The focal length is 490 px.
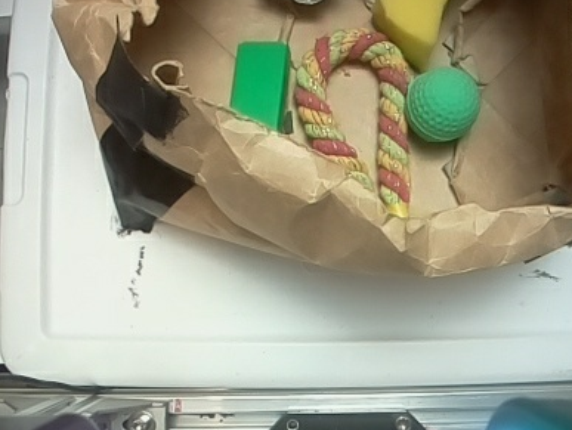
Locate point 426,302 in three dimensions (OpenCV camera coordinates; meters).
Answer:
(0.079, 0.049, 0.272)

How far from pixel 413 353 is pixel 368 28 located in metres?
0.20

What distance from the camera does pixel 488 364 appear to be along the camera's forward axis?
264 millimetres

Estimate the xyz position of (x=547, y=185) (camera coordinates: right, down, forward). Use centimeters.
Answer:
(15.5, -1.8, 28.8)

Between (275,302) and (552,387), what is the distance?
16.4 cm

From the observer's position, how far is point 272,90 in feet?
0.93

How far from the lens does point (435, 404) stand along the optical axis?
0.26 metres

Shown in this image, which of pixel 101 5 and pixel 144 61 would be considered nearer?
pixel 101 5

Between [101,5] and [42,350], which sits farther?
[42,350]

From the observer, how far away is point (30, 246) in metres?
0.29

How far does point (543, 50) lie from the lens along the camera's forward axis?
0.30 m

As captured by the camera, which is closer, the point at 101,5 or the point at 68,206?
the point at 101,5

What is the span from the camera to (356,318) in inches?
10.75

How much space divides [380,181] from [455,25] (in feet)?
0.36

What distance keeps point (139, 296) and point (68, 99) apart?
13.1cm

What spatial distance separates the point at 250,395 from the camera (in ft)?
0.88

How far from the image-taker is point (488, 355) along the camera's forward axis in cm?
26.5

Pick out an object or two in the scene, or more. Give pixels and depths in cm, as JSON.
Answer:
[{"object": "green block", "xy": [260, 82], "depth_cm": 28.4}]
